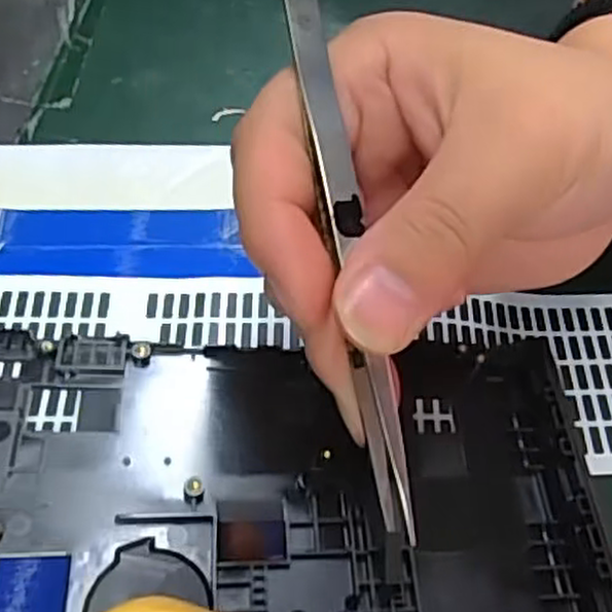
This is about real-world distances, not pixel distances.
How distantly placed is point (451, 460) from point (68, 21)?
0.871ft

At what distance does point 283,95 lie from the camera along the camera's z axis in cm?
15.3

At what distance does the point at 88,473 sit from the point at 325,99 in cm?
9.0

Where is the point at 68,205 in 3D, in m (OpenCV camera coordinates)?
(-0.085, -0.036, 0.273)

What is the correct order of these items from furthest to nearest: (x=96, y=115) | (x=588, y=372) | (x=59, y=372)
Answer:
(x=96, y=115), (x=588, y=372), (x=59, y=372)

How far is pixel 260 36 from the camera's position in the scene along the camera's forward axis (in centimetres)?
33.2

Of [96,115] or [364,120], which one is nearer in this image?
[364,120]

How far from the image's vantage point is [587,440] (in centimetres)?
24.0

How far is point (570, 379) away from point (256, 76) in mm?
177

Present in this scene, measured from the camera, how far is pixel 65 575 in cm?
14.2

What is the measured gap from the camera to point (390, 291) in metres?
0.136

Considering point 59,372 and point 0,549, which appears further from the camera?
point 59,372

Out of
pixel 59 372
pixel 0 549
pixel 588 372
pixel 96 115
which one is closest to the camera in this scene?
pixel 0 549

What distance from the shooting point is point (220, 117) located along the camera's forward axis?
1.000 feet

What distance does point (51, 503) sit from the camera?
0.150m

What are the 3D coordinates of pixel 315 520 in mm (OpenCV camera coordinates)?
(2, 43, 154)

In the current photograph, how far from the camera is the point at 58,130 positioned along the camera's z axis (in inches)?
11.73

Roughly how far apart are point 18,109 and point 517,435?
9.26 inches

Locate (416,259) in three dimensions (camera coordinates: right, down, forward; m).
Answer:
(0.020, -0.009, 0.138)

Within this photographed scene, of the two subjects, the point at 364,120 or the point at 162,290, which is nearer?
the point at 364,120

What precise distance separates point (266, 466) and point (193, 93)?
20.0 cm

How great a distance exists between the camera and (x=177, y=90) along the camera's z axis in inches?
12.33

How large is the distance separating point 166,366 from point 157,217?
4.41 inches
